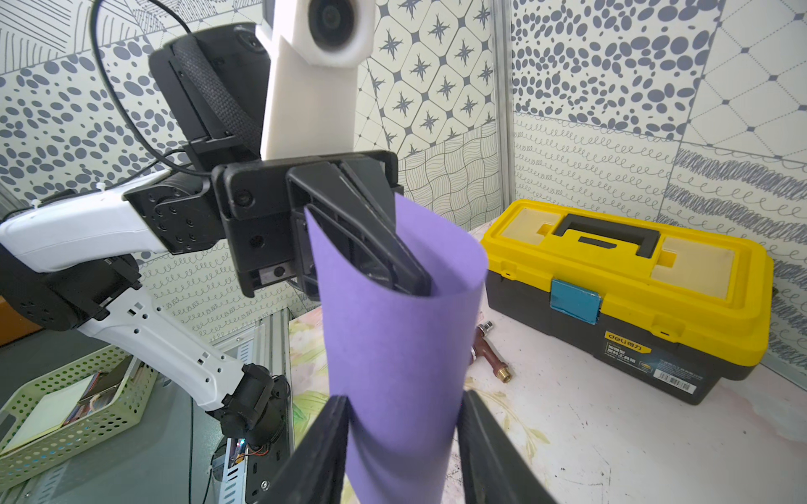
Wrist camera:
camera-to-yellow toolbox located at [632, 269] distance: 39 centimetres
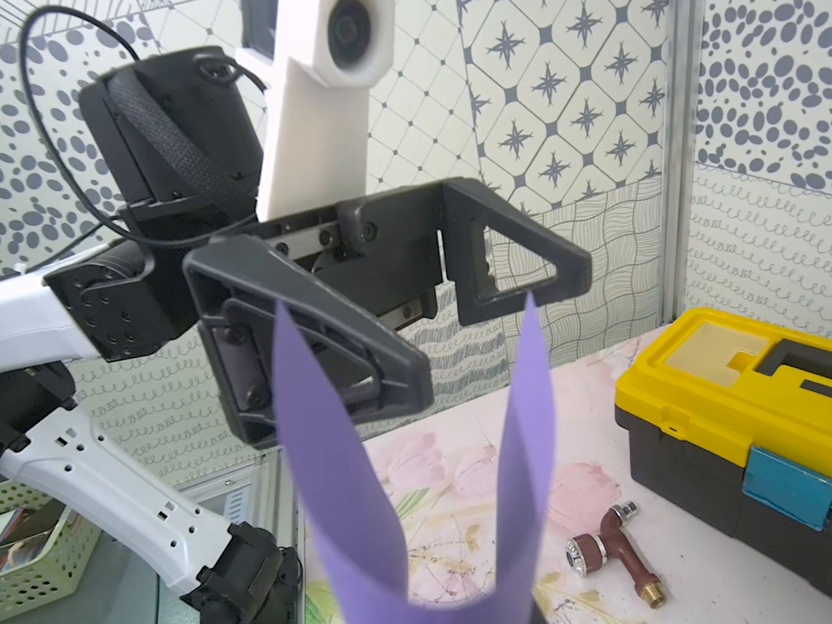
camera-to-paper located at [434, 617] distance: 5 centimetres
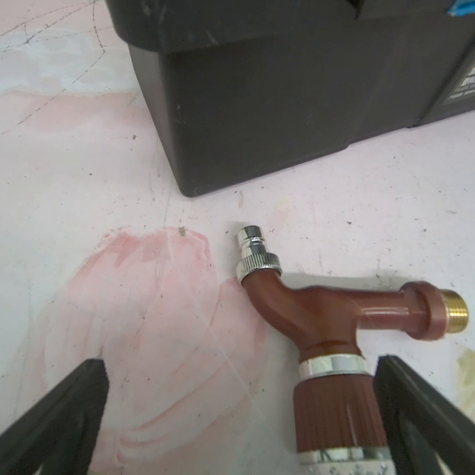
camera-to-brown hose fitting located at [325, 312] distance: 13 centimetres
